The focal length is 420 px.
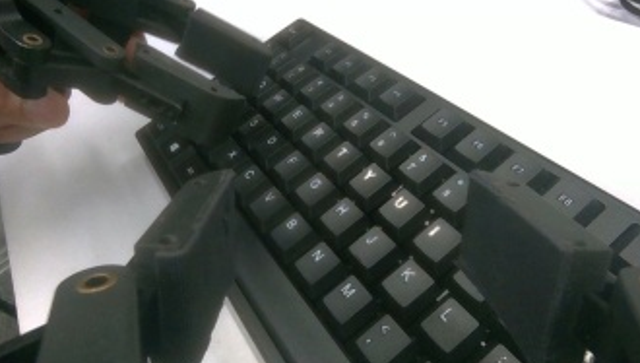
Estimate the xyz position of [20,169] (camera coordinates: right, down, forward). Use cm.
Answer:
(-20.4, -0.8, 28.0)

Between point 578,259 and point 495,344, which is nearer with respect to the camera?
point 578,259

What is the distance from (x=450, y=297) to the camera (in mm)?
139

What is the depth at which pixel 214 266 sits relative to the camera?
78 mm

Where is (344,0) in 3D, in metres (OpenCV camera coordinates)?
(0.018, -0.132, 0.305)

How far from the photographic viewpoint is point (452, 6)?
268 mm

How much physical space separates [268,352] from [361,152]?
0.092 m

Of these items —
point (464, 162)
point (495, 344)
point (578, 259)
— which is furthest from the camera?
point (464, 162)

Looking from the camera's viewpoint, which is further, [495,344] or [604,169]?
[604,169]

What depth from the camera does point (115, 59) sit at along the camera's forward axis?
13.9cm

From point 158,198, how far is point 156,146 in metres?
0.029

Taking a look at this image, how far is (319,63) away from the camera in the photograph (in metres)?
0.233

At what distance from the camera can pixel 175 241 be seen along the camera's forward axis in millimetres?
66

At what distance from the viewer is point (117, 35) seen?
19.6 cm

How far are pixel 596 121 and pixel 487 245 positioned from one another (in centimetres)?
13.7

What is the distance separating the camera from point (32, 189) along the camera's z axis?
26.5cm

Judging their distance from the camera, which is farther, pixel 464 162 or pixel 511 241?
pixel 464 162

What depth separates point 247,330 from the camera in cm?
15.7

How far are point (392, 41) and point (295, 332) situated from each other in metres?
0.188

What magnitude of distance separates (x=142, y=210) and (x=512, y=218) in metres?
0.198

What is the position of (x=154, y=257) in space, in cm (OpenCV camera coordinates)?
(-2.5, 1.1, 6.3)

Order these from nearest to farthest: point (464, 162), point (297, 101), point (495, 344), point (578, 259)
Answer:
1. point (578, 259)
2. point (495, 344)
3. point (464, 162)
4. point (297, 101)

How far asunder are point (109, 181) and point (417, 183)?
18.5 cm
